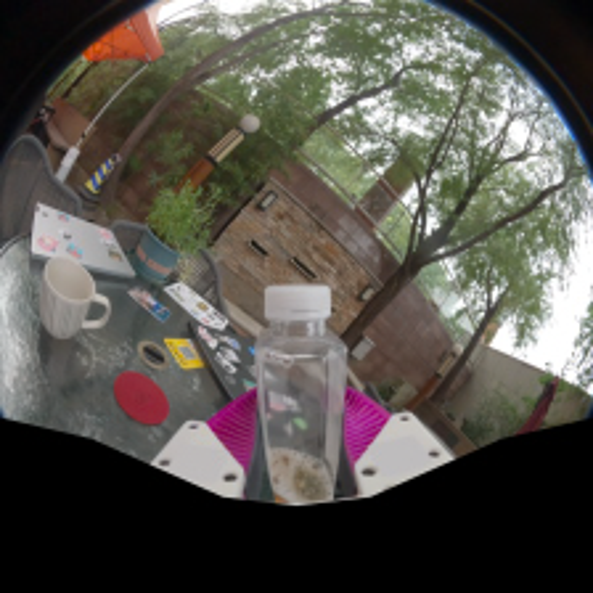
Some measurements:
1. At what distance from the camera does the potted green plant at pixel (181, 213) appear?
The depth is 496 mm.
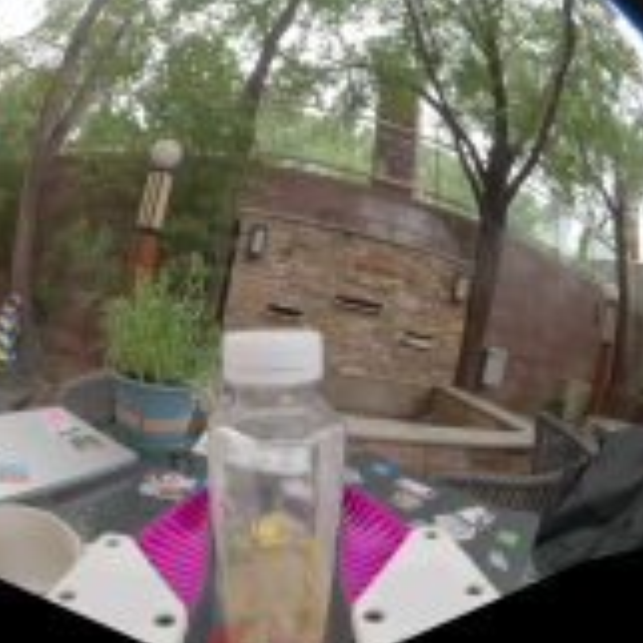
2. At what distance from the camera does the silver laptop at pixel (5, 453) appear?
The depth is 265 mm.
